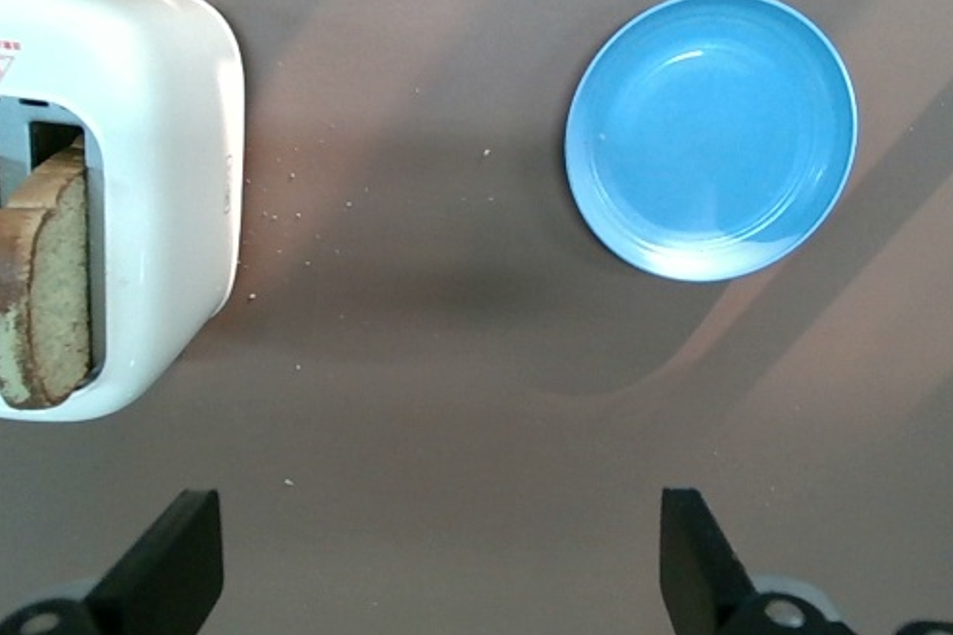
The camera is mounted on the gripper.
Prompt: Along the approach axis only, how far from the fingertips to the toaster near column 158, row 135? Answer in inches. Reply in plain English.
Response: The toaster near column 158, row 135 lies ahead of the gripper tips, along the gripper axis, by 8.0 in.

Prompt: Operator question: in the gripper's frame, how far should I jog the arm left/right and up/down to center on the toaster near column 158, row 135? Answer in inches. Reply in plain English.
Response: To line the gripper up with the toaster near column 158, row 135 in its own frame, it should move 5.9 in left and 3.4 in up.

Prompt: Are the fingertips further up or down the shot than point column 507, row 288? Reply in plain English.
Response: In the shot, the fingertips appear further down.

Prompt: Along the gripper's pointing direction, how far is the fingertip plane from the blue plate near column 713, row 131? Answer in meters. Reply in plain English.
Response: Projected onto the approach axis, the distance from the fingertips to the blue plate near column 713, row 131 comes to 0.367 m.

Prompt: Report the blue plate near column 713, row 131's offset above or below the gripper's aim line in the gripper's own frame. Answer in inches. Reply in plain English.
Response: For the arm to point straight at the blue plate near column 713, row 131, its up/down shift in the gripper's own frame is 3.7 in up.

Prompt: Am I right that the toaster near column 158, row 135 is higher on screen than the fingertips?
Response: Yes.

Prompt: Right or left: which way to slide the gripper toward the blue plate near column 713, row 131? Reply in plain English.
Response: The side of the gripper that the blue plate near column 713, row 131 is on is the right.

